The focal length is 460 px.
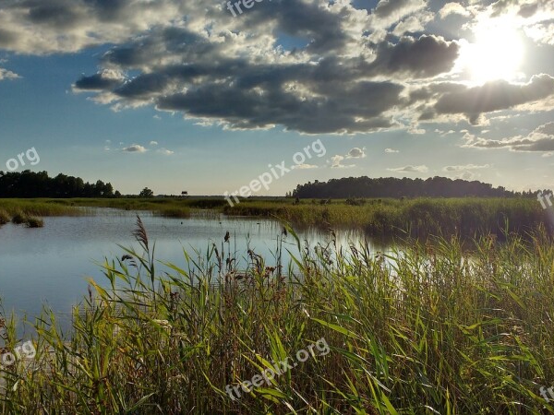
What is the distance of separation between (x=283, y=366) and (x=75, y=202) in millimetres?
71392

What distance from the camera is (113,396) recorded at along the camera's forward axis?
2.98 m

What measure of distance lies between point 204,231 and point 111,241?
551 centimetres

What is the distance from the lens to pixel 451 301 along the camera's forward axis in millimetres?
4011

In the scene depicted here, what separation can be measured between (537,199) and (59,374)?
21042 millimetres

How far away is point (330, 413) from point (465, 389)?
36.3 inches

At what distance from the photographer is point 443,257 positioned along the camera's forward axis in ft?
19.9

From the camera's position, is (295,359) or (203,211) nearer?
(295,359)

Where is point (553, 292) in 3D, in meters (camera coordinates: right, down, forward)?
(2.55, 0.79, 4.10)

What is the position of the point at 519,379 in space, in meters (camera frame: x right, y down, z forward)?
(1.49, 1.06, 2.74)

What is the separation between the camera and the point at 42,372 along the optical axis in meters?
3.65

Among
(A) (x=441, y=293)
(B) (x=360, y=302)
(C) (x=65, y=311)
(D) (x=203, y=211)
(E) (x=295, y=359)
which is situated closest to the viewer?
(B) (x=360, y=302)

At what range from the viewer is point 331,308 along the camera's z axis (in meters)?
4.00

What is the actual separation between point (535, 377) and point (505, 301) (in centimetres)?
209

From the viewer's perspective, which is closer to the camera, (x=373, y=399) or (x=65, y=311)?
(x=373, y=399)

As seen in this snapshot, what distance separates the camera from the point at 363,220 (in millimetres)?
24048

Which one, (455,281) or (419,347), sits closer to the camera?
(419,347)

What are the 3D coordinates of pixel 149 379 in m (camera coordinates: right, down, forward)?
(-0.94, 1.28, 3.46)

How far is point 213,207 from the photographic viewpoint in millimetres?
55330

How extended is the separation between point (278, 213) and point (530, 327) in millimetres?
28991

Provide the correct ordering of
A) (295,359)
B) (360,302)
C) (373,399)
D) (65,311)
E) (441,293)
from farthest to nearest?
1. (65,311)
2. (441,293)
3. (295,359)
4. (360,302)
5. (373,399)

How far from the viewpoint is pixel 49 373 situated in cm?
459

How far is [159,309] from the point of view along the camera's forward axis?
404 cm
